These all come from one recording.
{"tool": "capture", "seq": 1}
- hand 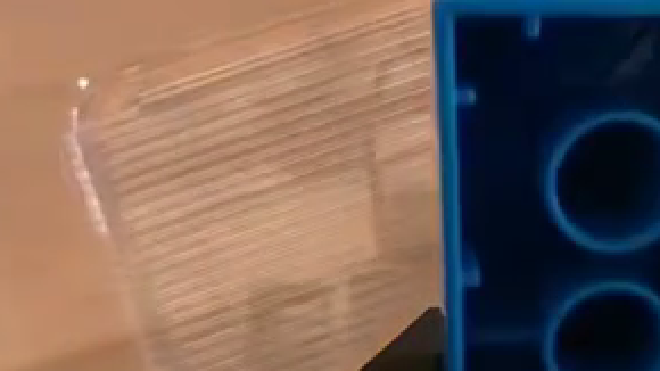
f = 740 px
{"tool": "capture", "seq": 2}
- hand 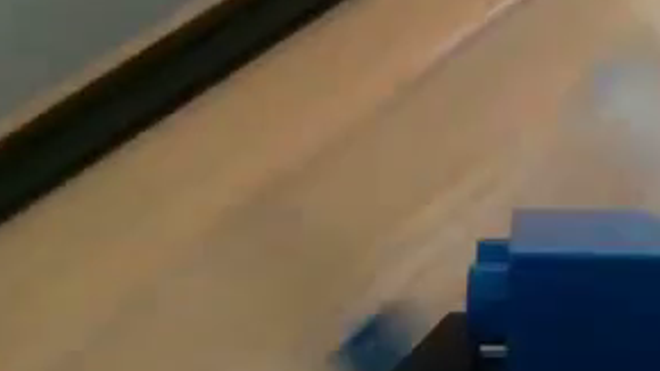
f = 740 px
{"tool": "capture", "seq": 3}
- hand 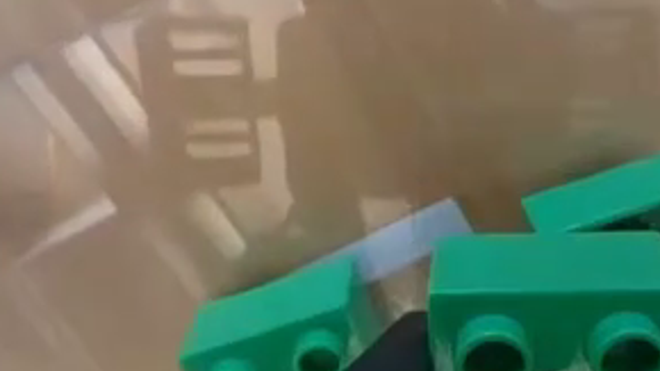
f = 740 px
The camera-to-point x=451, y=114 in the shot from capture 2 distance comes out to 32.1 cm.
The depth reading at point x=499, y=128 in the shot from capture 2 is 31.6 cm.
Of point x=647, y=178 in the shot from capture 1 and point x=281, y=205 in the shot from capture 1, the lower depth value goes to point x=647, y=178 in the shot from capture 1.
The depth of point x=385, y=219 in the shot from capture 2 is 31.0 cm.
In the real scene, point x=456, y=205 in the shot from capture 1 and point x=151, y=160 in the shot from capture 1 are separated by 12.5 cm, point to point.
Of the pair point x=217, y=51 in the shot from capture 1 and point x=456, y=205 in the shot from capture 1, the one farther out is point x=217, y=51 in the shot from capture 1.
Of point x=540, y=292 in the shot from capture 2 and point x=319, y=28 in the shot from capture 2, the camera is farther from point x=319, y=28 in the shot from capture 2.
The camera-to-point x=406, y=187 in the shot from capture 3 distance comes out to 14.9 cm.
